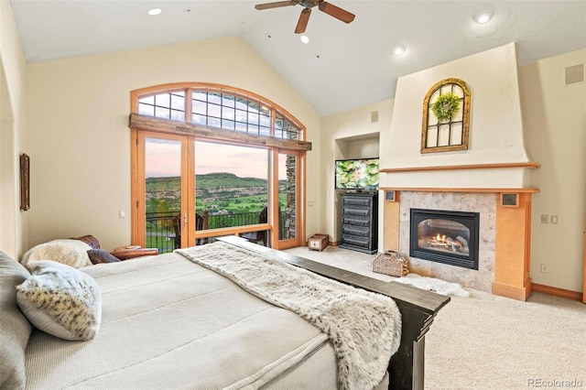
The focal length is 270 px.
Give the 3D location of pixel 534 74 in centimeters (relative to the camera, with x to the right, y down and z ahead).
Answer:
(323, -161, 362)

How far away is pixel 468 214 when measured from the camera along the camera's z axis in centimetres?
384

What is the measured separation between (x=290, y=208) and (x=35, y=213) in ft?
13.8

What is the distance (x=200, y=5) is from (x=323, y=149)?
12.4 feet

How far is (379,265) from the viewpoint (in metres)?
4.45

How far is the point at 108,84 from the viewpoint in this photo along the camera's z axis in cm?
376

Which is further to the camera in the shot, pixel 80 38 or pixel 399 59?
pixel 399 59

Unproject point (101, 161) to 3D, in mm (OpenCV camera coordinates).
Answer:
(-2638, -460, 3717)

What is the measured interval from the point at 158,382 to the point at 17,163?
3.24 m

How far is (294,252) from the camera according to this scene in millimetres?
5730

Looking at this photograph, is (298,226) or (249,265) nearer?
(249,265)

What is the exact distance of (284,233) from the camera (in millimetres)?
6031

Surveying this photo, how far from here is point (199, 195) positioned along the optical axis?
478 centimetres

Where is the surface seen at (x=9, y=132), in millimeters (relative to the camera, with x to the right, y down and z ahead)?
(-2679, -593, 2555)

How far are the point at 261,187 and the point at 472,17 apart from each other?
14.0ft

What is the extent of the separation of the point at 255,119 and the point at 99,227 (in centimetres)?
324

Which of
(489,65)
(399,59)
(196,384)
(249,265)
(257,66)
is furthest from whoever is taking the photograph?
(257,66)

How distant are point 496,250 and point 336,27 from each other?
13.1 ft

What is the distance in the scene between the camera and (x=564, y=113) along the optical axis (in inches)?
135

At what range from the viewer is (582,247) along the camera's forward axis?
11.0ft

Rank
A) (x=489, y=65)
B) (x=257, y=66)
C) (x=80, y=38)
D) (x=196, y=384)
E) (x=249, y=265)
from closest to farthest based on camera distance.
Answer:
(x=196, y=384) < (x=249, y=265) < (x=80, y=38) < (x=489, y=65) < (x=257, y=66)

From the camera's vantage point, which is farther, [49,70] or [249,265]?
[49,70]

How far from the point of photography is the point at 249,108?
5.39 meters
